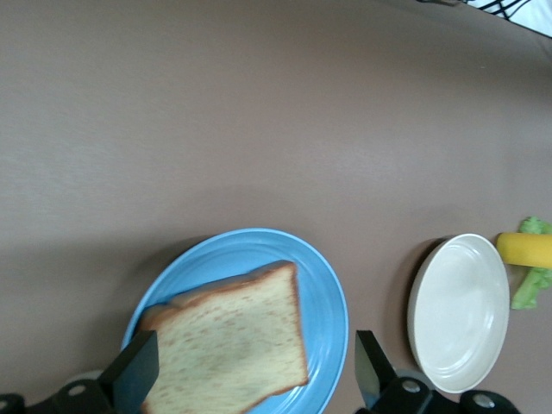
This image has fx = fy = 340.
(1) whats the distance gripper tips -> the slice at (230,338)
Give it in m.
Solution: Around 0.11 meters, I'd say.
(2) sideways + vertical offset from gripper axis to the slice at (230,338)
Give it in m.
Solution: To center the slice at (230,338) on the tool axis, the gripper moves 0.03 meters to the left and 0.05 meters down.
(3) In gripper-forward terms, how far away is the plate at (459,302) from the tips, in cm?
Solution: It's 29 centimeters.
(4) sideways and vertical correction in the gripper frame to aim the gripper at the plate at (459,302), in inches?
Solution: Shift 10 inches to the right and 4 inches down.
